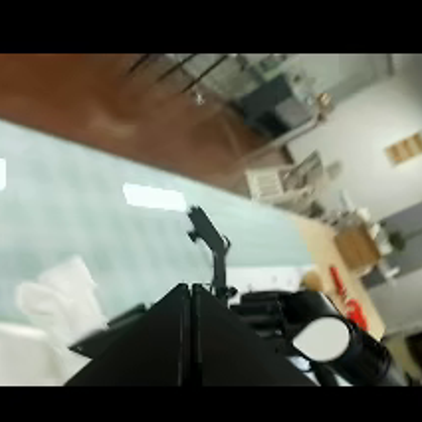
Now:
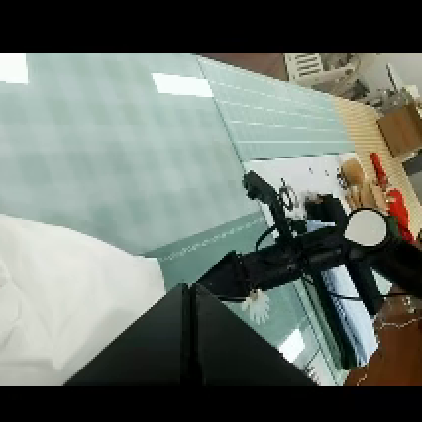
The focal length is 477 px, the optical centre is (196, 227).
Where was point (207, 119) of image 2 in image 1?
[179, 228]
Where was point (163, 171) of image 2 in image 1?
[140, 272]
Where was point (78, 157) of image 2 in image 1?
[65, 255]
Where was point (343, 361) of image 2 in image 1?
out of view
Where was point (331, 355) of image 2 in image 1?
out of view
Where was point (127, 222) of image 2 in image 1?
[106, 317]
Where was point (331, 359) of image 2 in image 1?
out of view
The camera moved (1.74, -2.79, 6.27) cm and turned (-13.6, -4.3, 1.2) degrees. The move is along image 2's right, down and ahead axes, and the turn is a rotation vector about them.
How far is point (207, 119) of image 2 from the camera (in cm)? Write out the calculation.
In image 1: (179, 228)
Lens distortion: small
Corrected for the turn = (179, 228) rotated by (13.6, 4.3, -1.2) degrees = (214, 113)
Shift in x = 214 - 207 = 7 px, too small to triangulate
Estimated depth: about 95.6 cm
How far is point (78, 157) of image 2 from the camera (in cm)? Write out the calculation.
In image 1: (65, 255)
Lens distortion: small
Corrected for the turn = (65, 255) rotated by (13.6, 4.3, -1.2) degrees = (101, 144)
Shift in x = 101 - 78 = 23 px
Pixels from centre = 101 - 196 = -95 px
Depth = (focal length * move right - pixels from centre * move ahead) / shift = (477 * 1.74 - (-95) * 6.27) / 23 = (829.98 - (-595.65)) / 23 = 1425.63 / 23 = 62.0 cm
